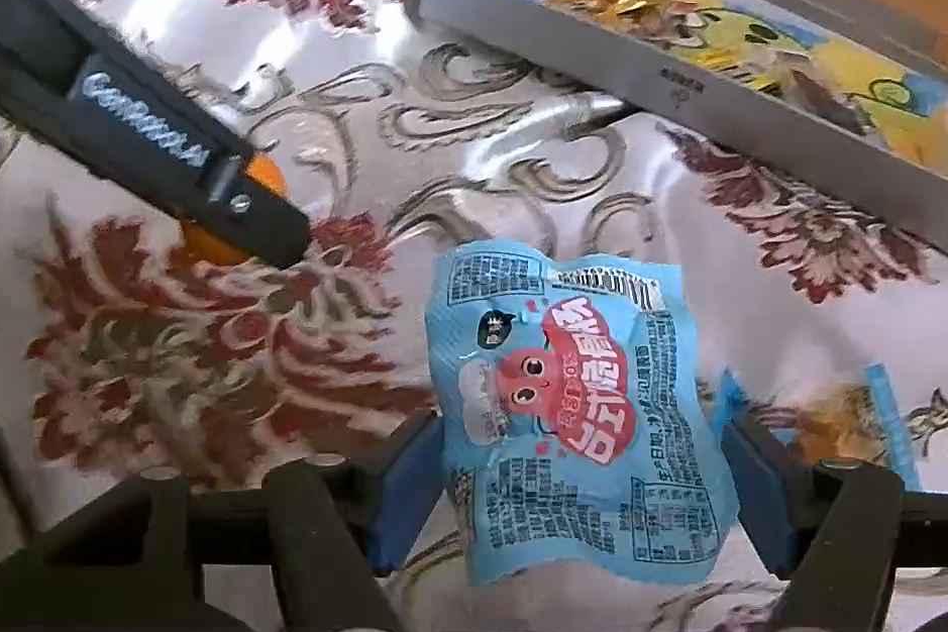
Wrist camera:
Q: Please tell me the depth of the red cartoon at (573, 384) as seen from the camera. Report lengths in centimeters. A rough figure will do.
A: Roughly 14 cm from the viewpoint.
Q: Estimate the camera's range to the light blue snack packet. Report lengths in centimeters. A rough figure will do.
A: About 14 cm from the camera.
